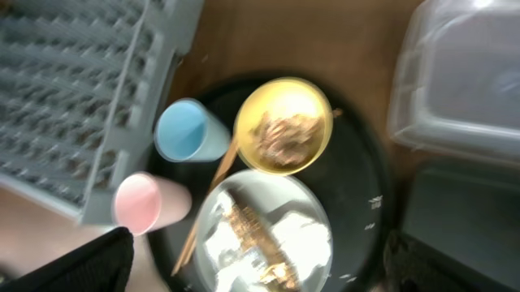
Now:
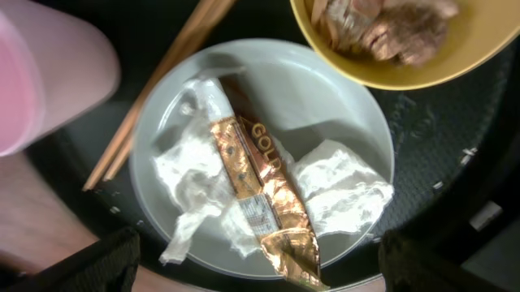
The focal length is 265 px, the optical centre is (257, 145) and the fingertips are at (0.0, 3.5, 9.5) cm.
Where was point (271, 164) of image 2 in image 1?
[255, 226]
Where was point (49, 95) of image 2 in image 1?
[161, 209]
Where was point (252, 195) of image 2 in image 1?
[251, 246]
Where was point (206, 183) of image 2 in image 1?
[233, 254]
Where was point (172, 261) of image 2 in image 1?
out of view
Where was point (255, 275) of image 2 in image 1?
out of view
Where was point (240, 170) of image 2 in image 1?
[240, 231]
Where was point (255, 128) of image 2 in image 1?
[245, 209]
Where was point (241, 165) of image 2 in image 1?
[242, 231]
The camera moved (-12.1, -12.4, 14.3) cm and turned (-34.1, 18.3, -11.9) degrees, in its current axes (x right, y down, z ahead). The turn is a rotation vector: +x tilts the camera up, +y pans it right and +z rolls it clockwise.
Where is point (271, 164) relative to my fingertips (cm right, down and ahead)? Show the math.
In image 1: (255, 226)
Lens distortion: small
With the camera's turn undone = (255, 226) rotated by (34.1, -18.3, 11.9) degrees = (164, 51)
Parallax in y = 51 - 164 = -113 px
Pixels from centre = 51 - 145 = -94 px
Depth = (focal length * move down - pixels from centre * move ahead) / parallax = (265 * (-12.4) - (-94) * 14.3) / (-113) = (-3286 - (-1344.2)) / (-113) = -1941.8 / (-113) = 17.2 cm
Right of the camera = (x - centre x) * depth / focal length = (271 - 257) * 17.2 / 265 = 0.9 cm
Down from the camera = (y - centre y) * depth / focal length = (164 - 145) * 17.2 / 265 = 1.2 cm
Offset = (right, down, depth) - fingertips = (0.9, 1.2, 17.2) - (0.0, 3.5, 9.5) = (0.9, -2.3, 7.7) cm
Between the fingers? no
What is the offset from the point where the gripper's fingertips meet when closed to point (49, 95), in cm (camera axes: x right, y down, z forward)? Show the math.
In image 1: (161, 209)
Lens distortion: small
With the camera's turn undone = (161, 209) rotated by (34.1, -18.3, 11.9) degrees = (39, 2)
Parallax in y = 2 - 95 = -93 px
Pixels from centre = 2 - 145 = -143 px
Depth = (focal length * move down - pixels from centre * move ahead) / parallax = (265 * (-12.4) - (-143) * 14.3) / (-93) = (-3286 - (-2044.9)) / (-93) = -1241.1 / (-93) = 13.3 cm
Right of the camera ~ -10.6 cm
Down from the camera ~ -2.6 cm
Offset = (right, down, depth) - fingertips = (-10.6, -2.6, 13.3) - (0.0, 3.5, 9.5) = (-10.6, -6.1, 3.8) cm
Between the fingers? no
